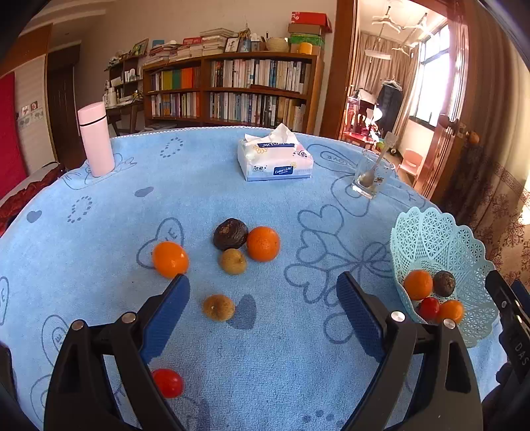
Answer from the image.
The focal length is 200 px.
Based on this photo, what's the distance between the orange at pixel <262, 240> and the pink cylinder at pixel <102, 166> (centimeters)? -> About 39.2 centimeters apart.
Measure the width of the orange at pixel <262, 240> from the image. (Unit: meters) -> Just about 0.036 meters.
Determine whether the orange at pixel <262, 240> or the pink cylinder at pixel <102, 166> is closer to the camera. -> The orange sits closer.
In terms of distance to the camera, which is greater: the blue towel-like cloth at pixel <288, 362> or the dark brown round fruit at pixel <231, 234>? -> The dark brown round fruit is farther.
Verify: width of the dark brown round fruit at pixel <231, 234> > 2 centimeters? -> Yes.
